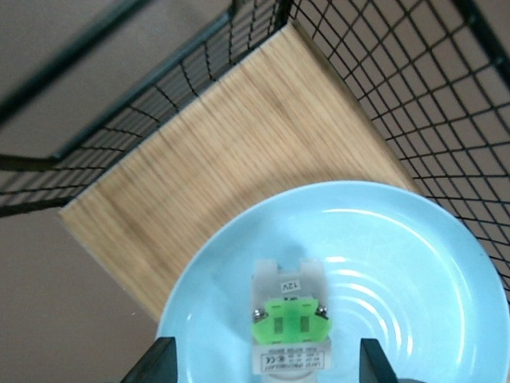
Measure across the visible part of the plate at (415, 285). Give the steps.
Physical span ≈ 17.5 cm
Opposite edges: (161, 322), (506, 303)
Apparent span = √((506 - 161)² + (322 - 303)²) = 346 px
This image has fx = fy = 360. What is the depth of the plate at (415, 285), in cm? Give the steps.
Distance from the camera = focal length · physical span / apparent span = 360 · 17.5 / 346 = 18.2 cm
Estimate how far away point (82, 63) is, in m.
0.309
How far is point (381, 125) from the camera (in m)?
0.193
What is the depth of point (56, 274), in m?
0.329
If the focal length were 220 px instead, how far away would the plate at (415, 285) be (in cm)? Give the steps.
Distance from the camera = focal length · physical span / apparent span = 220 · 17.5 / 346 = 11.1 cm
